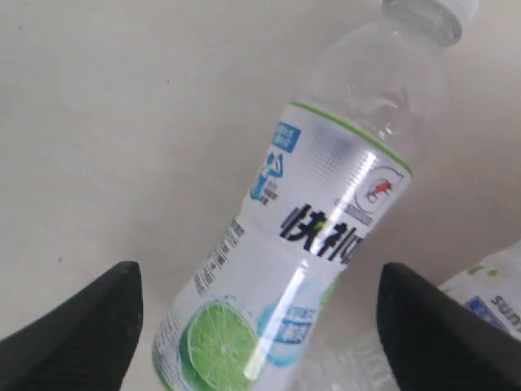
**Question:** Lining up with the white-labelled bottle seen at (497,294) — what's the left/right and up/down move for the gripper? Answer in cm.
**Answer:** 9.5 centimeters to the right and 2.7 centimeters down

**Question:** Q: lateral offset of the green bottle seen at (325,221) from the end effector's fingertips. Answer in cm.
**Answer:** 2.8 centimeters to the right

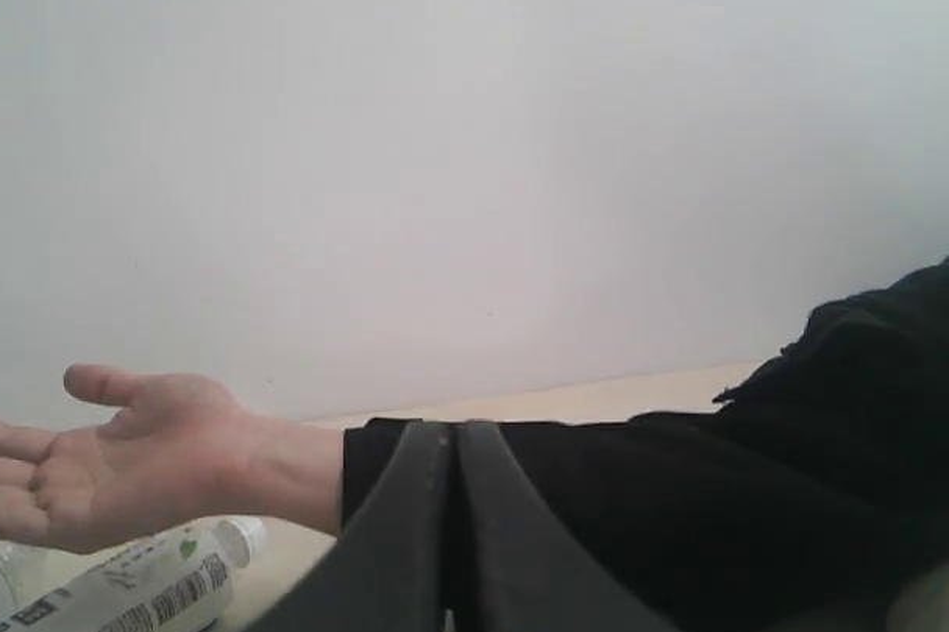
**Question:** Lining up with the white-labelled bottle seen at (114,603) — what's the left/right and up/down move for the gripper? Answer in cm.
**Answer:** 17.5 centimeters to the left and 23.9 centimeters down

